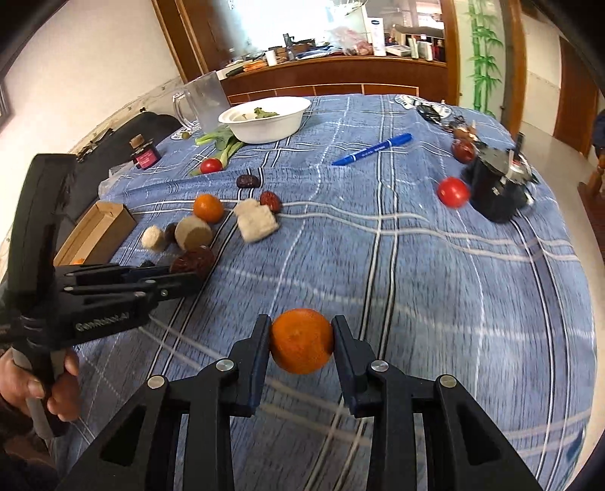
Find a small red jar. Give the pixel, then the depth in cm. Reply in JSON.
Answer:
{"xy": [146, 156], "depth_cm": 43.1}

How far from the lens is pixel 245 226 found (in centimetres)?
19.4

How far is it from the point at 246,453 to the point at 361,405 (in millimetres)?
97

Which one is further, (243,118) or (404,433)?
(243,118)

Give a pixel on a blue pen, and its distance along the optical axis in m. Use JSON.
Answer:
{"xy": [373, 150], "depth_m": 0.259}

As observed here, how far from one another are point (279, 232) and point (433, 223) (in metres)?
0.14

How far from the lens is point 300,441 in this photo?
105 millimetres

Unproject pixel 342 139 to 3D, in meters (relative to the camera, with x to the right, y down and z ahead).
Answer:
(0.062, -0.172, 0.296)

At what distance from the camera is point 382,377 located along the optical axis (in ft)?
0.23

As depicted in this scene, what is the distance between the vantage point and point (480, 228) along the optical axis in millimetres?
161

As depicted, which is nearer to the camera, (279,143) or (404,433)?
(404,433)

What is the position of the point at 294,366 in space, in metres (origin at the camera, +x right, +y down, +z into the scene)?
(-0.002, 0.049, 0.100)

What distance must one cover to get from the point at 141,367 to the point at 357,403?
186 millimetres

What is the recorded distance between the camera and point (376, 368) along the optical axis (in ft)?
0.24

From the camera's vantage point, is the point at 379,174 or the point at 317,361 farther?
the point at 379,174

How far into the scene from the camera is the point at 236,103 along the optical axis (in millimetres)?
987

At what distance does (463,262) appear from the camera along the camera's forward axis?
0.477ft

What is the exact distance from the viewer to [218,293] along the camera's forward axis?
18.2cm

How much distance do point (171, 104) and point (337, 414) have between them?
1865mm
